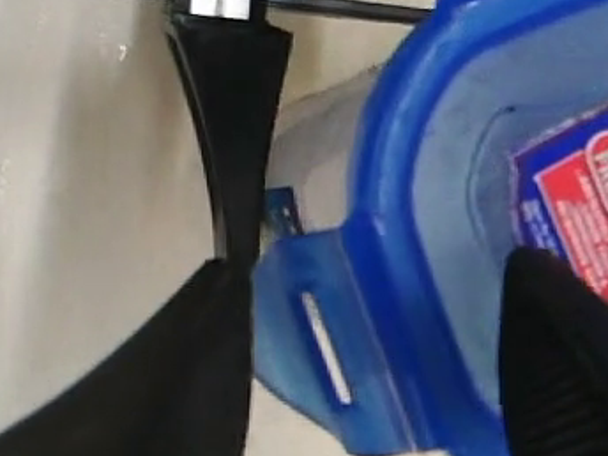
Camera-to-point at (29, 435) range? [centimetres]
=> Its depth is about 7.6 cm.
What's the depth of the point at (490, 311) in this frame? [centimetres]
=> Approximately 12.8 cm.
What depth does the camera see the blue lid @ (453, 170) at? [centimetres]
=> Looks like 12.6 cm.
Please report the distance between the lens and the point at (92, 350). [centimetres]
=> Looks like 28.0 cm.
Distance of the point at (508, 223) from the lens? [centimetres]
=> About 12.9 cm from the camera.
